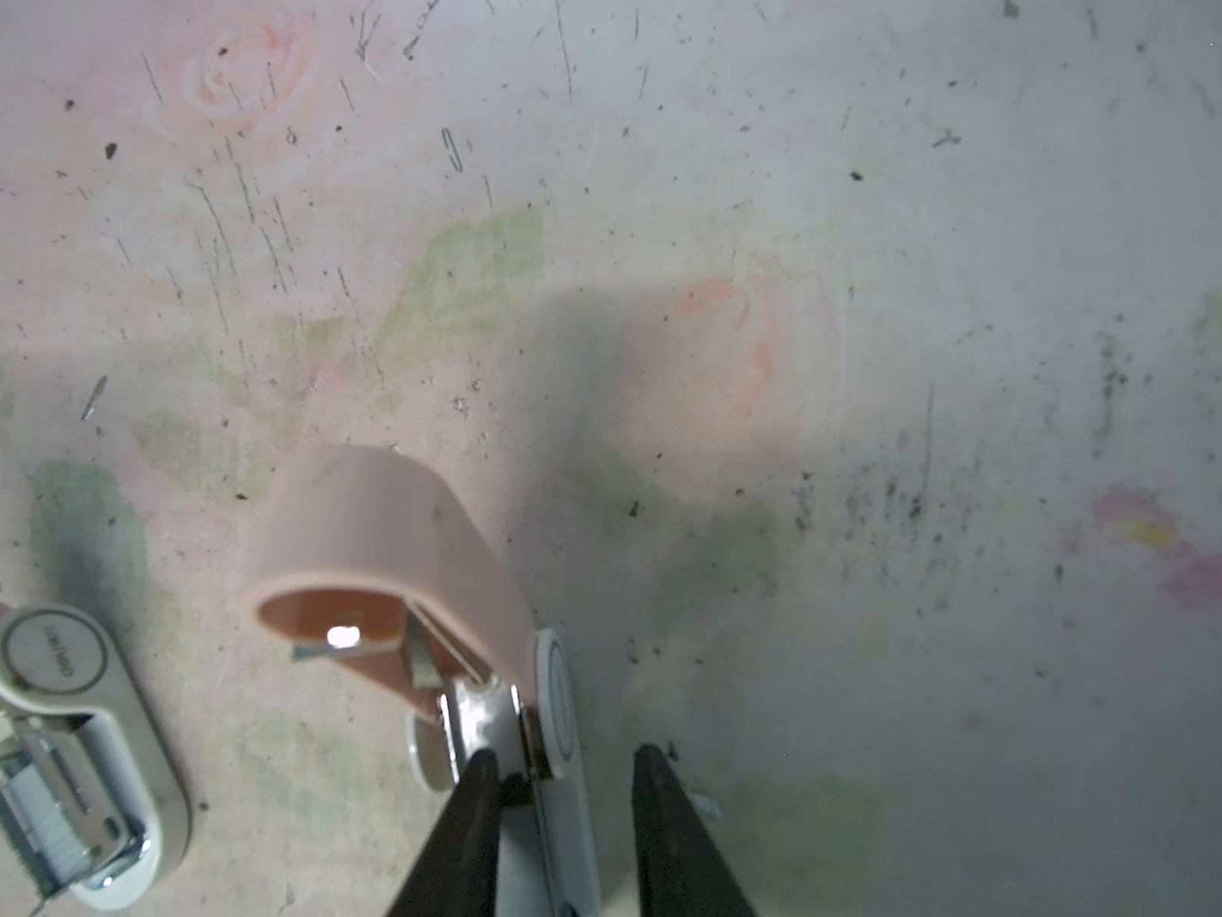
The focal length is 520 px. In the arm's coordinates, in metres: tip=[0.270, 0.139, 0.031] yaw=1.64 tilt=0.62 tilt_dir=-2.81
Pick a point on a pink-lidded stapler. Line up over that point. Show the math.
Pink-lidded stapler: at (402, 539)
Spot straight below the gripper: (556, 768)
Offset right in the image ≈ -0.006 m
Offset up in the image ≈ 0.039 m
Image right, in the arm's axes = (cos(yaw), sin(yaw)) = (cos(1.64), sin(1.64)) = (-0.069, 0.998)
Image up, in the arm's axes = (-sin(yaw), cos(yaw)) = (-0.998, -0.069)
Move = offset right × image right + offset up × image up = -0.006 × (-0.069, 0.998) + 0.039 × (-0.998, -0.069) = (-0.039, -0.009) m
New position = tip + move = (0.270, 0.139) + (-0.039, -0.009) = (0.231, 0.130) m
Length of the move = √((-0.039)² + (-0.009)²) = 0.040 m
Lined up before moving (within 0.02 m)? 0.040 ≥ 0.02, so no
